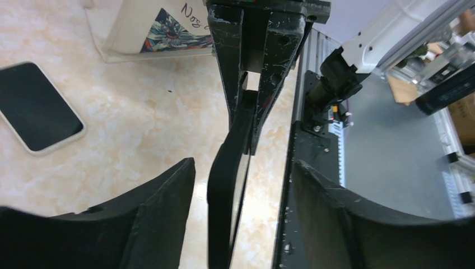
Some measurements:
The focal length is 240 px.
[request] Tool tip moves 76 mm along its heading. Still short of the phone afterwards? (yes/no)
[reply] Yes
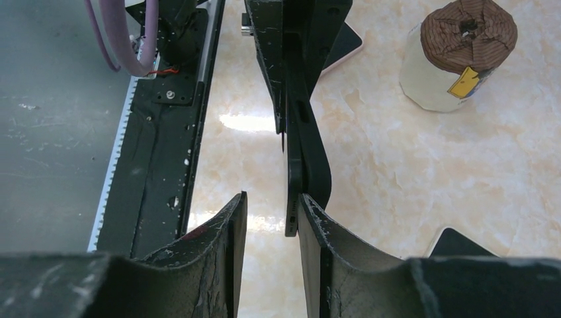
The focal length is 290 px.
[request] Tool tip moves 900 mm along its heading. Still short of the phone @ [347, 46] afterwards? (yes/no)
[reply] No
